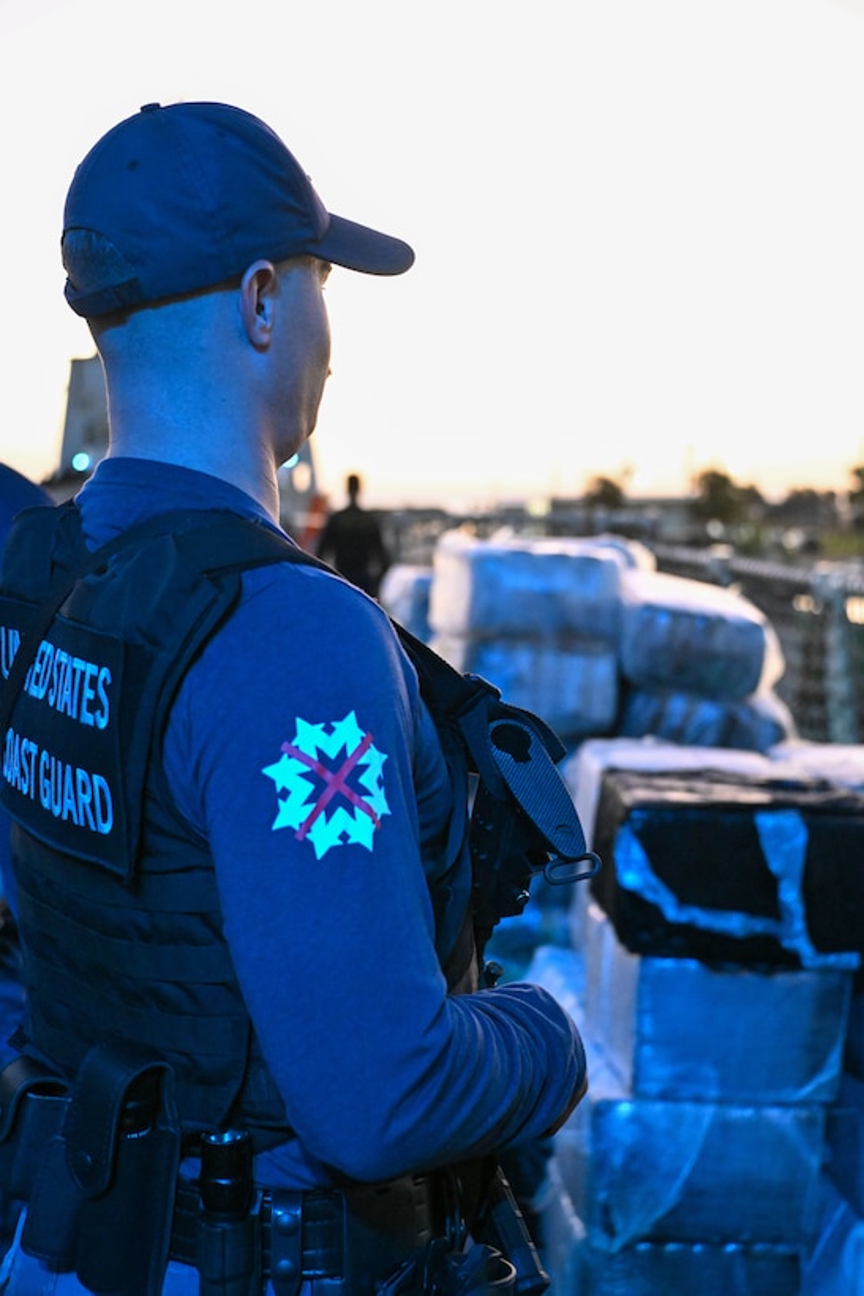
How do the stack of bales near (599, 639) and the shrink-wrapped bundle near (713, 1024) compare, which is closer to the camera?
shrink-wrapped bundle
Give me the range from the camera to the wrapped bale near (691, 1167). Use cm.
289
